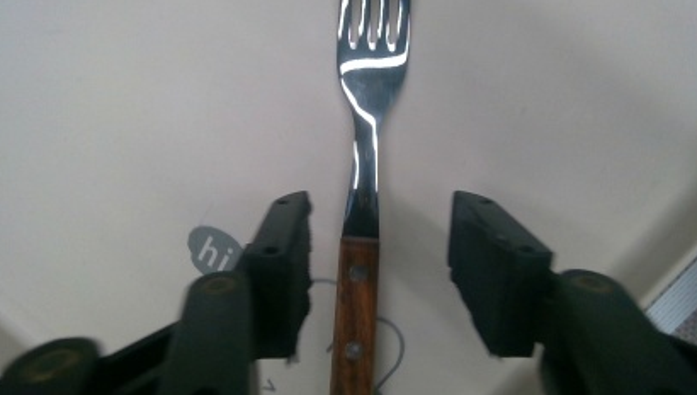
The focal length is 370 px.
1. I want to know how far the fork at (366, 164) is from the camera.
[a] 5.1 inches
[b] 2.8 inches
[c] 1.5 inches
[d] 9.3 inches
[a]
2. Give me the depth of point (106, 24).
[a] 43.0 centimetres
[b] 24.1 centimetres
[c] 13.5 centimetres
[c]
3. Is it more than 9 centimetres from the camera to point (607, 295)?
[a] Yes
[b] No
[b]
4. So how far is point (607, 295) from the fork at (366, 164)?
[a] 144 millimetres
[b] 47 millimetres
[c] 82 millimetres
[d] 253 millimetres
[c]
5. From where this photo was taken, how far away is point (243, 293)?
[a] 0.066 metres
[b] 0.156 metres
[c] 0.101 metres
[a]
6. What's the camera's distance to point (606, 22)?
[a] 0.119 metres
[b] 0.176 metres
[a]
